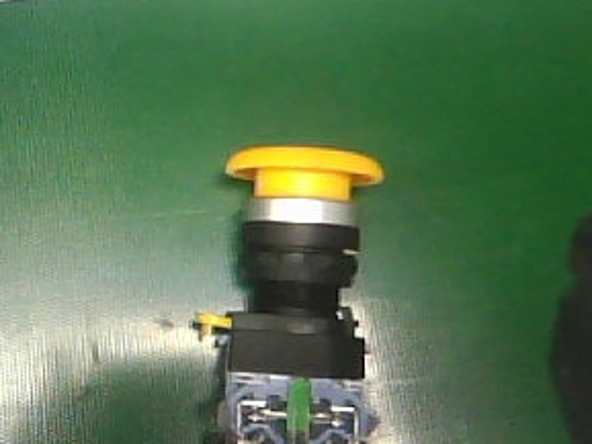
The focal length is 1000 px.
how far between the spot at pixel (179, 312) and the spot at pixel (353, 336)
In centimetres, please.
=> 4.5 centimetres
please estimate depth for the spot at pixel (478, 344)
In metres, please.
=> 0.261 metres
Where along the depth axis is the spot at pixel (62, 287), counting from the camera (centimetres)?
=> 25.1 centimetres
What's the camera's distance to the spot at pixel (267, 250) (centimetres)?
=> 24.3 centimetres
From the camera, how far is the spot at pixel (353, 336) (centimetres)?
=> 23.8 centimetres
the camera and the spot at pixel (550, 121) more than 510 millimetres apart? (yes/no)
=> no
